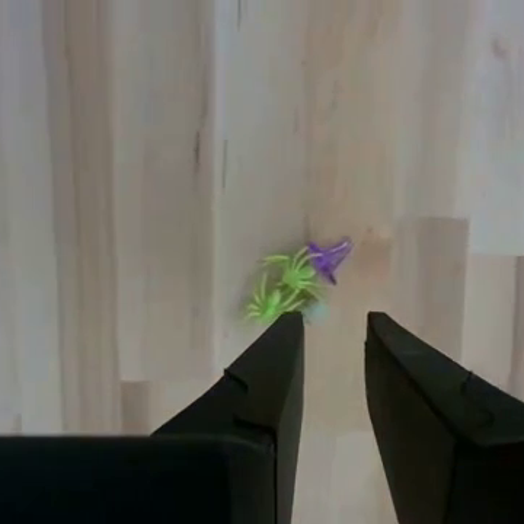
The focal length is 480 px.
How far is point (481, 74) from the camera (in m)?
0.24
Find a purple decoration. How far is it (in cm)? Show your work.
Location: (328, 256)
Endpoints: (307, 246), (341, 261)
Size in pixels = √((341 − 307)² + (261 − 246)²) = 37 px
Physical size ≈ 1.9 cm
Distance = focal length × physical size ÷ size in pixels = 480 × 1.9 ÷ 37 = 24.6 cm
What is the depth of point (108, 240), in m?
0.21
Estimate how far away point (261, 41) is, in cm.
21.8
